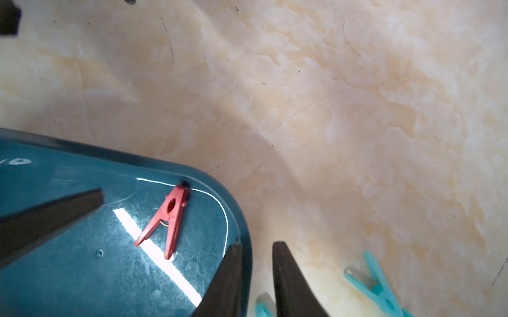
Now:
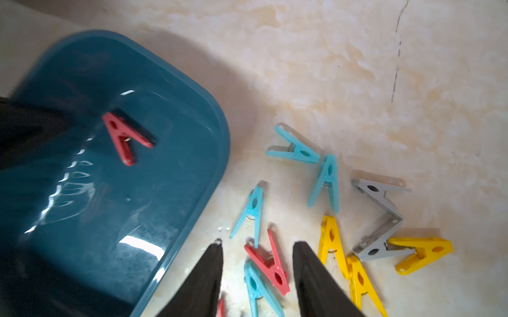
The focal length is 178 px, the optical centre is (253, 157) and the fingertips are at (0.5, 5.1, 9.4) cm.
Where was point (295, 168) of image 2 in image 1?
[365, 307]
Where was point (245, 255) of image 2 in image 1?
out of view
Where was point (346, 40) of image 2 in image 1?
[474, 192]
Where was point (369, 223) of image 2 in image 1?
out of view
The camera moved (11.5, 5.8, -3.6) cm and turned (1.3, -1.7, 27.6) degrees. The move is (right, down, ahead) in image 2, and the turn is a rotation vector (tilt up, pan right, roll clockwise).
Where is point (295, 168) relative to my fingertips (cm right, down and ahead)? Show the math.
Same point in image 1: (365, 307)
Lens distortion: small
Without the rotation = (365, 307) rotated by (-1.3, 1.7, -27.6) degrees = (435, 244)
Shift in x = 435 - 295 = 140 px
Pixels from centre = 435 - 253 = 182 px
Depth = (focal length * move right - pixels from centre * move ahead) / shift = (178 * 11.5 - 182 * (-3.6)) / 140 = (2047 - (-655.2)) / 140 = 2702.2 / 140 = 19.3 cm
Right of the camera = (x - centre x) * depth / focal length = (295 - 253) * 19.3 / 178 = 4.6 cm
Down from the camera = (y - centre y) * depth / focal length = (168 - 157) * 19.3 / 178 = 1.2 cm
Offset = (right, down, depth) - fingertips = (4.6, 1.2, 19.3) - (0.5, 5.1, 9.4) = (4.1, -3.9, 9.9) cm
If I closed now, would that point be between the fingertips? no
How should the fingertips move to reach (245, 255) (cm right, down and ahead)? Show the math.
Same point in image 1: out of view, so can't triangulate
Depth ~ 18.7 cm
Right of the camera ~ -0.8 cm
Down from the camera ~ 9.6 cm
Offset = (right, down, depth) - fingertips = (-0.8, 9.6, 18.7) - (0.5, 5.1, 9.4) = (-1.3, 4.5, 9.3) cm
If I closed now, would that point be between the fingertips? no
